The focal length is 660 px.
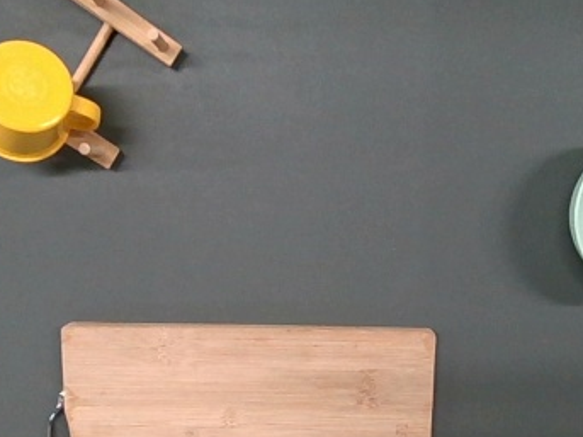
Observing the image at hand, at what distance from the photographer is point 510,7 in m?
0.57

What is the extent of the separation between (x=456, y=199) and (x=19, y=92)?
357 mm

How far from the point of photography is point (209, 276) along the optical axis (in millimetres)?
582

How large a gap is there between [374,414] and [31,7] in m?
0.46

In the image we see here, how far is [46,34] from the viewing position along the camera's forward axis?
22.68 inches

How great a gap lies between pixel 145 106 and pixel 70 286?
17.2cm

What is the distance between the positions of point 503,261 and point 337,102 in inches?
7.83

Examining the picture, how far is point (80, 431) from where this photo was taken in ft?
1.89

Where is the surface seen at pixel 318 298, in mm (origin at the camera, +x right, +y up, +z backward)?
(24, -71, -581)

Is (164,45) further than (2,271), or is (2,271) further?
(2,271)

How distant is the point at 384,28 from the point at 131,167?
0.24 metres

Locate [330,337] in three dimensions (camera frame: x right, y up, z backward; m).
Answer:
(0.034, -0.104, -0.570)

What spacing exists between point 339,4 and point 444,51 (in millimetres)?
97

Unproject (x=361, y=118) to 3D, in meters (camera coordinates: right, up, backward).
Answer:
(0.059, 0.084, -0.576)

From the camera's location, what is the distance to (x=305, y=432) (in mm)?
573

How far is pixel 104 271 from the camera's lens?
583 millimetres

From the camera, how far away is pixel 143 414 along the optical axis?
0.58 meters

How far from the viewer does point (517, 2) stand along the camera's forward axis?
57.1 centimetres

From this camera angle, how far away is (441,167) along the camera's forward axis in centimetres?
57.7
